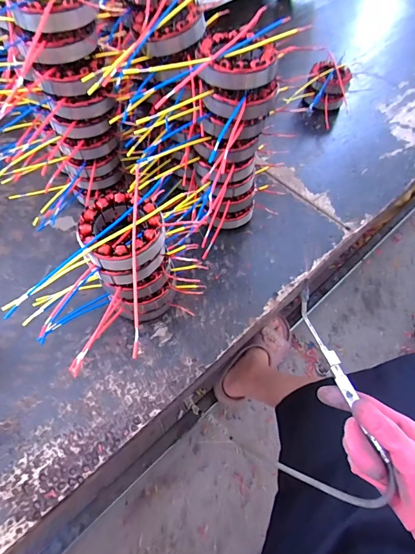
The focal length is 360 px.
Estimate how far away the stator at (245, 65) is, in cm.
39.3
